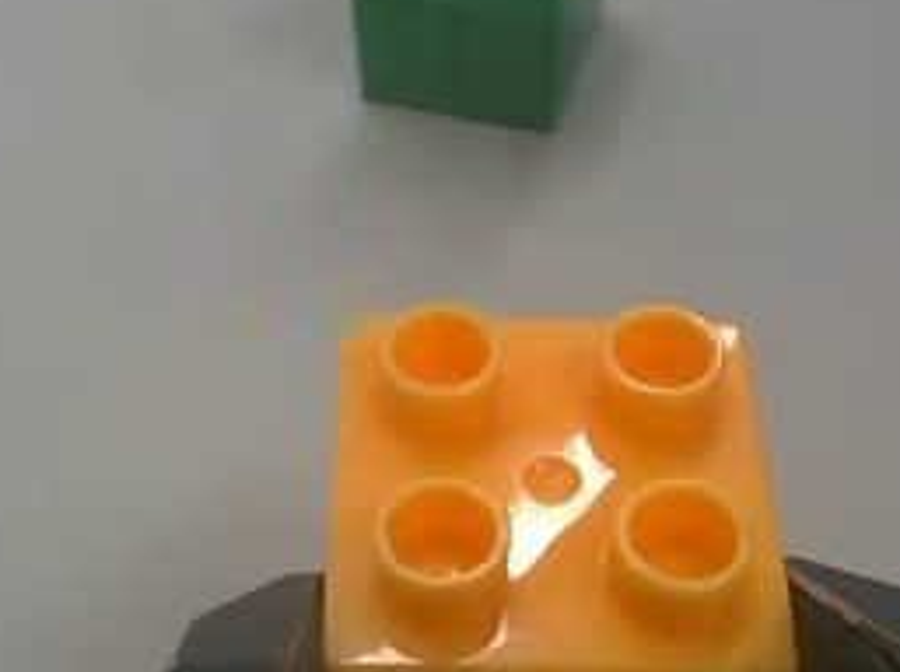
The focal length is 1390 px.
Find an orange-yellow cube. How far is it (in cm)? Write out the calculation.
Position in the image: (555, 568)
Edge pixels: (327, 588), (782, 588)
Size in pixels = 782 − 327 = 455 px
Physical size ≈ 3.1 cm
Distance from the camera = focal length × physical size / size in pixels = 1390 × 3.1 / 455 = 9.5 cm
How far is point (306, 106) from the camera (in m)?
0.21
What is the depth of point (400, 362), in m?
0.10
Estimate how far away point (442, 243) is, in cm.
18.8
